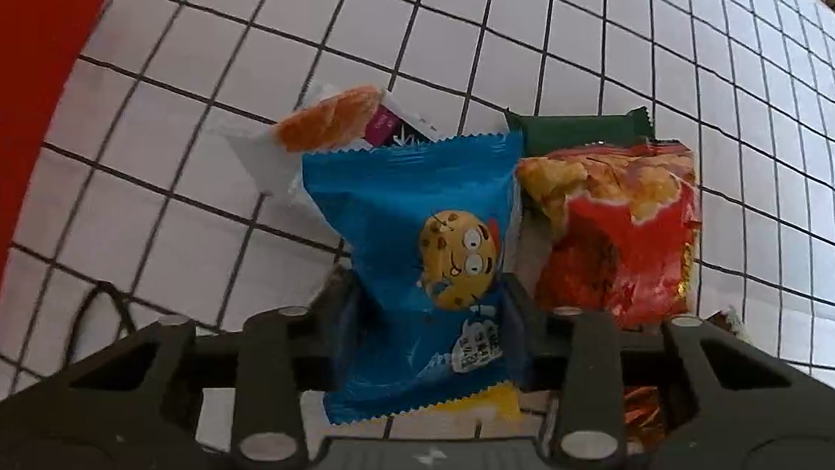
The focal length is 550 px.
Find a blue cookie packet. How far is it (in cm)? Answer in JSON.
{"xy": [421, 216], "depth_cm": 13.1}
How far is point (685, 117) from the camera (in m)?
0.31
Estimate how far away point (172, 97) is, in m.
0.23
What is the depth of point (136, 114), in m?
0.22
